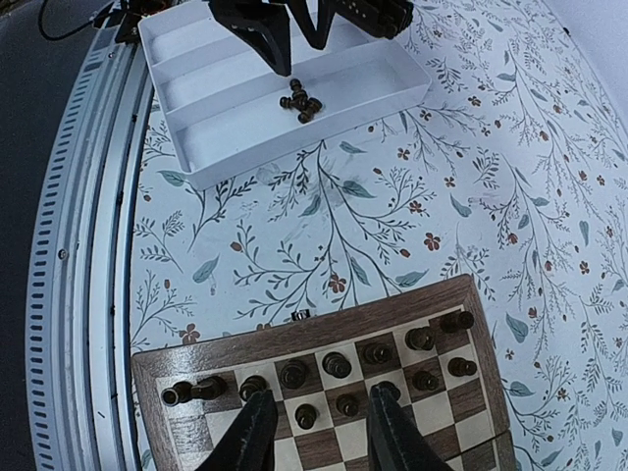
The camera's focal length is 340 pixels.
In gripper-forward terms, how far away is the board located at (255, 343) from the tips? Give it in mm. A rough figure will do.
approx. 116 millimetres

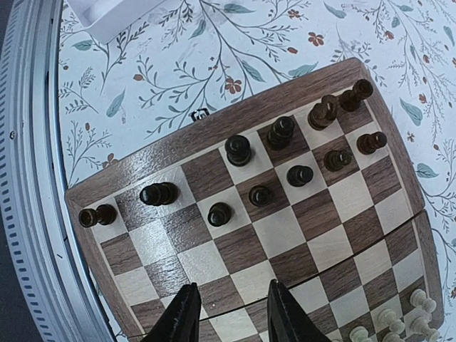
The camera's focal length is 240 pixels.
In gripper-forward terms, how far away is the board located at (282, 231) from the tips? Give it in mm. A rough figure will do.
approx. 70 millimetres

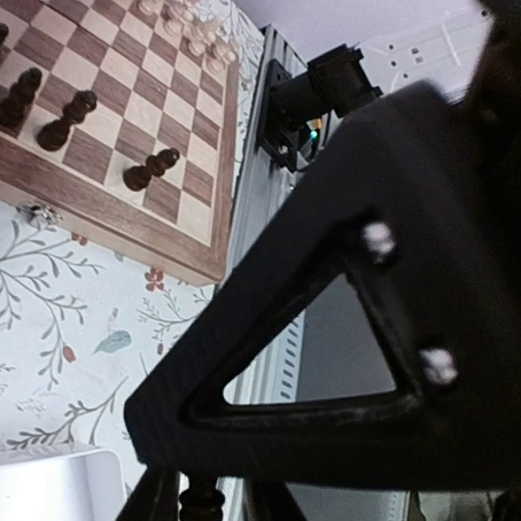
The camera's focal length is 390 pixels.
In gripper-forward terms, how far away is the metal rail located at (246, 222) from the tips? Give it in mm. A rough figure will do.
approx. 297 millimetres

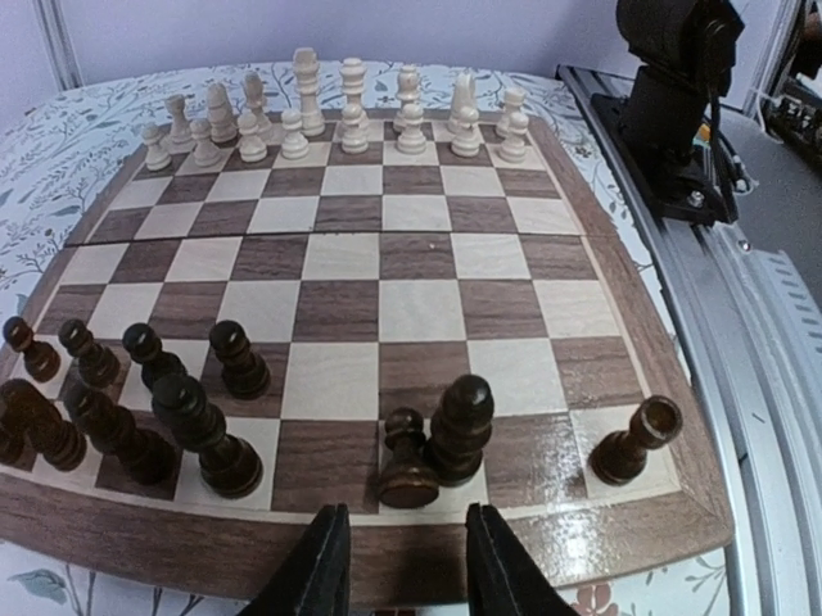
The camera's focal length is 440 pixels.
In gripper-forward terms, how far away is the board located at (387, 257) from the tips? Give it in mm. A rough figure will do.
approx. 105 millimetres

